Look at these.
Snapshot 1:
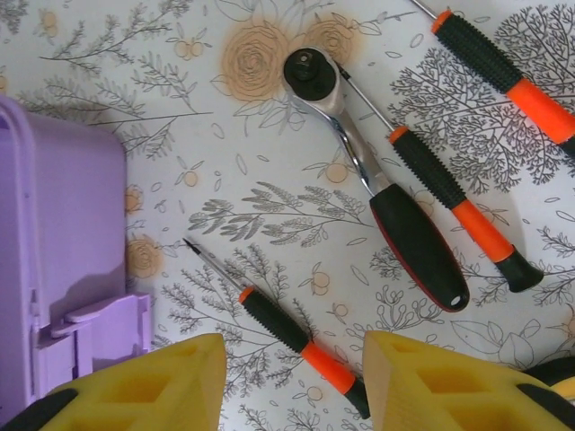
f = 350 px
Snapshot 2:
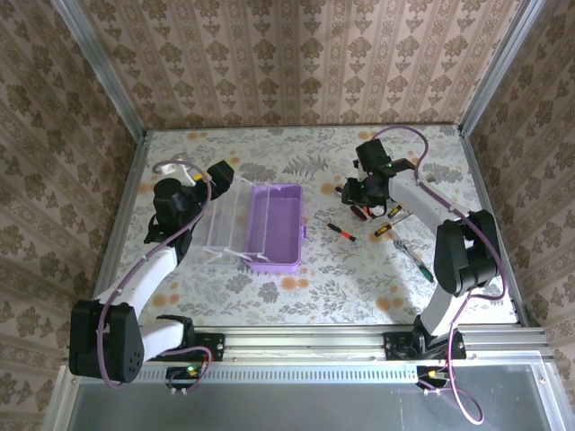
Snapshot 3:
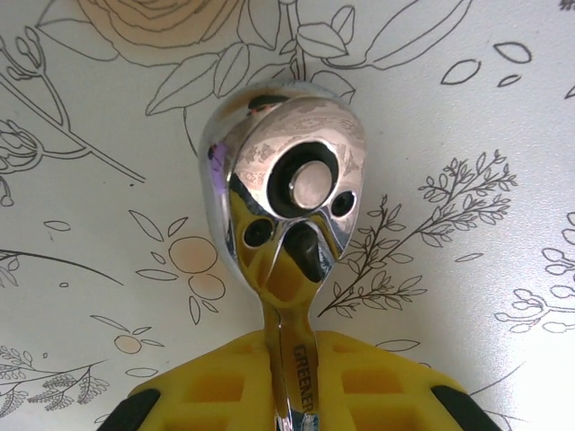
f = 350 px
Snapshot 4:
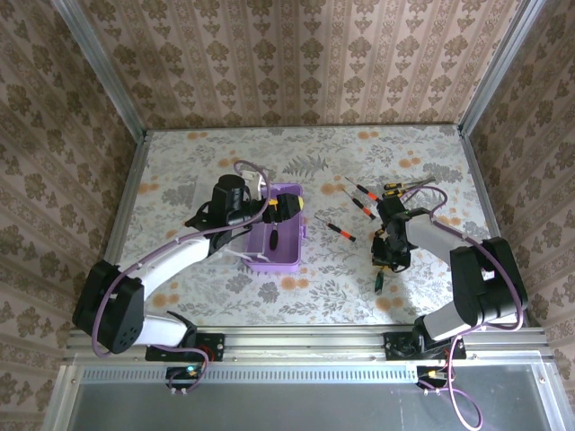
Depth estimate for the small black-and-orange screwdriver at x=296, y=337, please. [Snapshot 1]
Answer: 19.5 centimeters, roughly.
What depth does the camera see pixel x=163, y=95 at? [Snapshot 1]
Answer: Somewhere near 21.5 centimeters.
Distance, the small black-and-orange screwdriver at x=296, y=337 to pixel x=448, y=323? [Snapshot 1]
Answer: My estimate is 8.1 centimeters.
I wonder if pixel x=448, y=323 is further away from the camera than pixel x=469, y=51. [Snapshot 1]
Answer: yes
